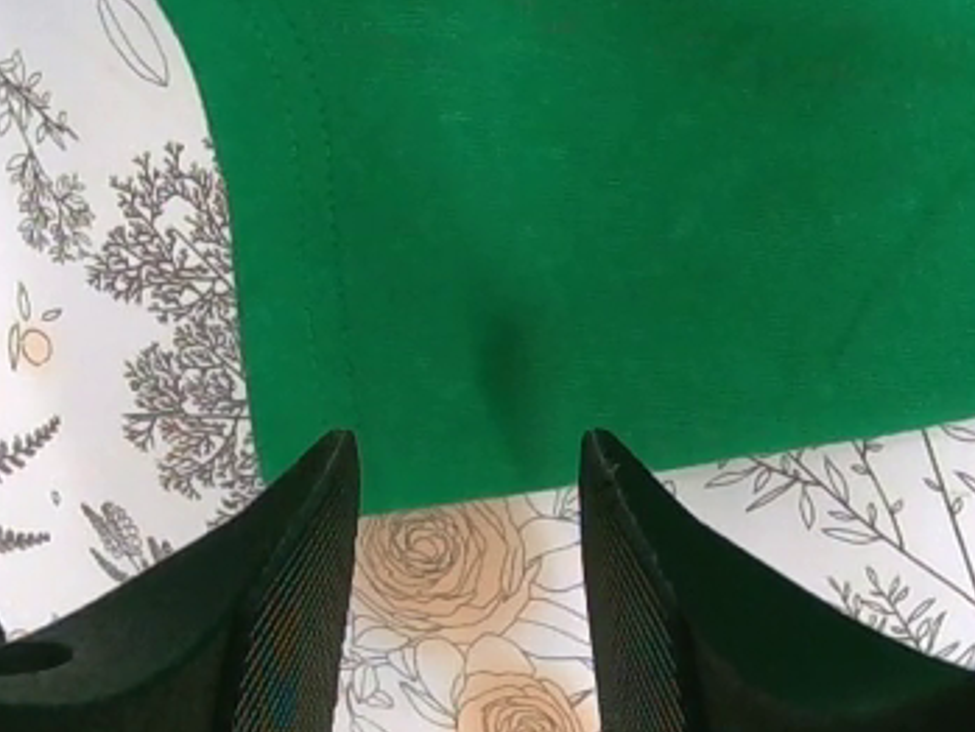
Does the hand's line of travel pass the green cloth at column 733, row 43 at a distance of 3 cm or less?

no

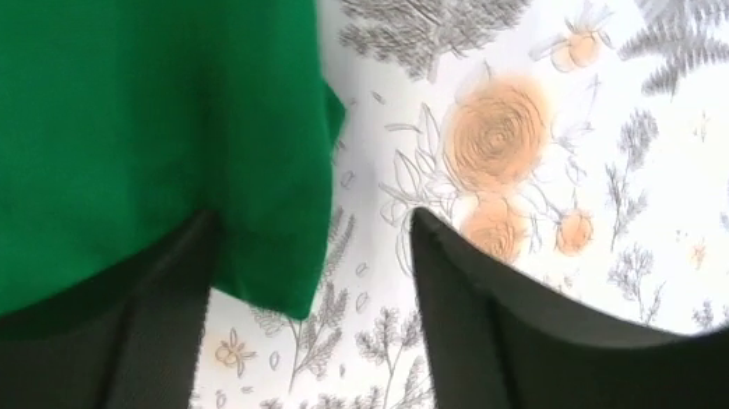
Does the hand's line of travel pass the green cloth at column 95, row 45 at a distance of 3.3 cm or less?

no

